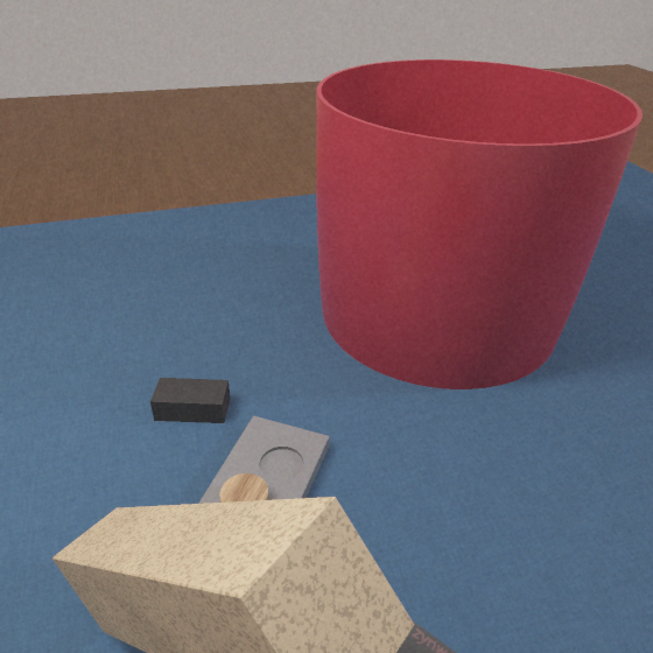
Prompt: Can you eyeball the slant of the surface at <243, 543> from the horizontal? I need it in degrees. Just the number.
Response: 42

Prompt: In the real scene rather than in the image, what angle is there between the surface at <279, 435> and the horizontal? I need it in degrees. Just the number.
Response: 0

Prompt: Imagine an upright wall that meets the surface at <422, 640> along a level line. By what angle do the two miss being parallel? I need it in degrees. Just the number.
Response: 90

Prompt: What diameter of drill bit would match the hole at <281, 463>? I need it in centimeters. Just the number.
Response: 3.0

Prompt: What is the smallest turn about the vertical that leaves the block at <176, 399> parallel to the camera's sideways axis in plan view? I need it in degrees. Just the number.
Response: 2

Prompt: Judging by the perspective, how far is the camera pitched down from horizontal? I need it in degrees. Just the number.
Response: 36

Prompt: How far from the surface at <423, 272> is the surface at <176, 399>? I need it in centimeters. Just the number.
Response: 20.4

